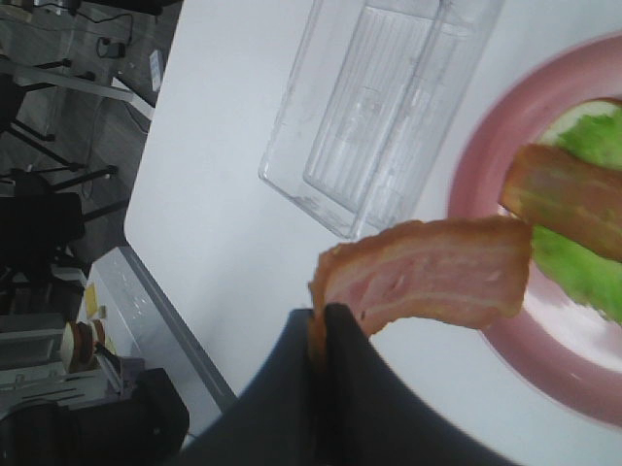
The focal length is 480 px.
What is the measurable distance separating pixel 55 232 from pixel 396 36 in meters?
2.457

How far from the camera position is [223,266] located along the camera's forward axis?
1.901 feet

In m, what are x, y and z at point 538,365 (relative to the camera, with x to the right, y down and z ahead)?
(0.134, 0.088, 0.289)

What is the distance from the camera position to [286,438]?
6.7 centimetres

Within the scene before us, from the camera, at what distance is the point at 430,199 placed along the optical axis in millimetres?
371

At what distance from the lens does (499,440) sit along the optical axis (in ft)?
1.045

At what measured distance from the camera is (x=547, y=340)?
0.296m

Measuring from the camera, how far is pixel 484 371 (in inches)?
12.92

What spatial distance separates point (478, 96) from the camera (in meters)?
0.351

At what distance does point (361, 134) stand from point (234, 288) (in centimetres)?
24.3

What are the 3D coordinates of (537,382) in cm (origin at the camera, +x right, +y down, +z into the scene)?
(13.0, 9.5, 28.1)

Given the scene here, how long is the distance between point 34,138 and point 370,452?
3.740m

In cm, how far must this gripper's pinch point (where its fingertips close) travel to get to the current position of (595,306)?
21.0

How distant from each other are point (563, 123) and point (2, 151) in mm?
4560

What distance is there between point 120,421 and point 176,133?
0.375m

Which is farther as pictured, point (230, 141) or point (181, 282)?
point (181, 282)

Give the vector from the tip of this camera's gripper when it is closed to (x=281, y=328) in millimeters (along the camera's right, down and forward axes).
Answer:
(-31, 84, 374)

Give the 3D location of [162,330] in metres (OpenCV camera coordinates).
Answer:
(-0.374, 0.289, 1.227)

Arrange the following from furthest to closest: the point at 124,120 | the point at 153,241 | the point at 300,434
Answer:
1. the point at 124,120
2. the point at 153,241
3. the point at 300,434

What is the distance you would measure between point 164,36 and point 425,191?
7.976 ft

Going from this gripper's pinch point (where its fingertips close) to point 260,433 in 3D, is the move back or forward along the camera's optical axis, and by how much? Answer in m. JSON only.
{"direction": "back", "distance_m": 0.052}

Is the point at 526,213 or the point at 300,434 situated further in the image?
the point at 526,213

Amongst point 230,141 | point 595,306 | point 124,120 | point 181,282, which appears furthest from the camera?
point 124,120

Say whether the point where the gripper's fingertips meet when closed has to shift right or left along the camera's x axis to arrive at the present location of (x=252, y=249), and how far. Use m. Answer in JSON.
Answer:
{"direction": "left", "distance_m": 0.066}

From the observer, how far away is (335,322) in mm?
106

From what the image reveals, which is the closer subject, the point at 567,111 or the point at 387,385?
the point at 387,385

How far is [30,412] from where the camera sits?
52.0 cm
